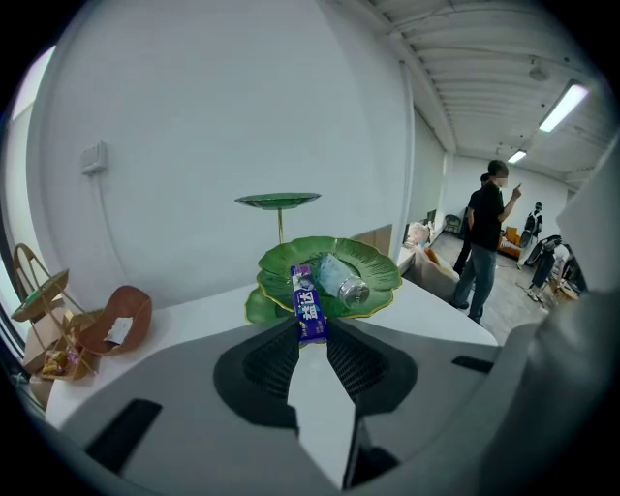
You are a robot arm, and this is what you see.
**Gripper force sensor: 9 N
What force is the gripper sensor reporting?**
9 N

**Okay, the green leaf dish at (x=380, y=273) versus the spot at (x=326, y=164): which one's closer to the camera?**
the green leaf dish at (x=380, y=273)

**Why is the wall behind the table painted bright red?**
It isn't red; the wall is white.

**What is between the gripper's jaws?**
A purple-blue packet with white lettering.

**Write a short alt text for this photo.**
A robot gripper reaches over a white table near a tiered stand, with people standing in the room behind.

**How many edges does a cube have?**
12 edges

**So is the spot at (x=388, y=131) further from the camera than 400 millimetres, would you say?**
yes

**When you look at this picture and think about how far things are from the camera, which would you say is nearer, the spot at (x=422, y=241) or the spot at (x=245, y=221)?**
the spot at (x=245, y=221)

